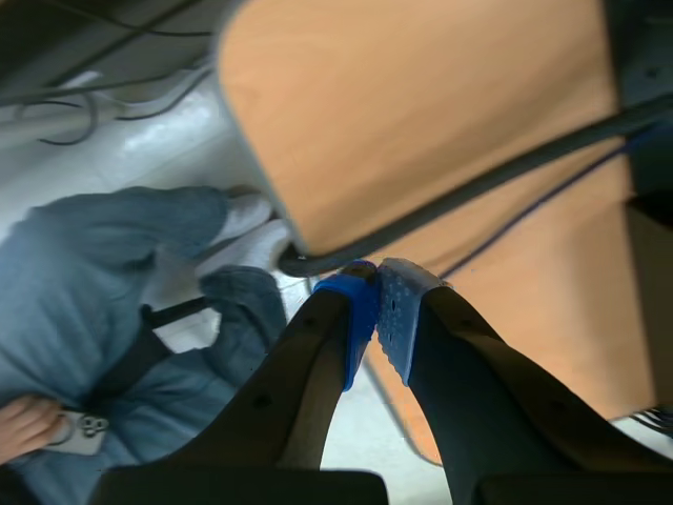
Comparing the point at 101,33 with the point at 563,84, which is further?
the point at 101,33

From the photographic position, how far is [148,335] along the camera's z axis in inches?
32.27

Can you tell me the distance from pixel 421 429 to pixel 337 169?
0.880 ft

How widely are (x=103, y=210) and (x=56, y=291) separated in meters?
0.141

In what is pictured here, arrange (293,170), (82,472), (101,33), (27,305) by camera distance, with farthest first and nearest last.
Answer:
(82,472)
(27,305)
(101,33)
(293,170)

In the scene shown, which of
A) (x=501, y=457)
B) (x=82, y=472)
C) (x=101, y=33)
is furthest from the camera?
(x=82, y=472)

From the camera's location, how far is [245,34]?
0.850 feet

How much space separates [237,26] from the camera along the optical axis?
25.7 centimetres

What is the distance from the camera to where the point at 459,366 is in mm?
88

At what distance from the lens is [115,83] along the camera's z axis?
0.689 m

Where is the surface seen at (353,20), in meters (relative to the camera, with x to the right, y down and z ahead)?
(0.009, -0.149, 0.254)

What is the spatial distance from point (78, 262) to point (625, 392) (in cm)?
70.0

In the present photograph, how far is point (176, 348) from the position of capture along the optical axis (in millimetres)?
1260

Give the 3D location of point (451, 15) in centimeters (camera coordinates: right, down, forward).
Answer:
(6.9, -15.1, 25.1)

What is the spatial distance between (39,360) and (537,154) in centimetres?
71.3

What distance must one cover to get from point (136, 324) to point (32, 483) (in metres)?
0.281

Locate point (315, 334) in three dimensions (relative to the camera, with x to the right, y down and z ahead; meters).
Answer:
(-0.005, 0.016, 0.089)

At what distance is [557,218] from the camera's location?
30.7 centimetres

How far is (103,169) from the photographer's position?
102.7cm

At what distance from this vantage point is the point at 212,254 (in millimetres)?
1053

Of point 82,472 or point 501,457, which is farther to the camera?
point 82,472

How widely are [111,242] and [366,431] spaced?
1.077 m

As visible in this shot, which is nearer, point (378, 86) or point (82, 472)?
point (378, 86)
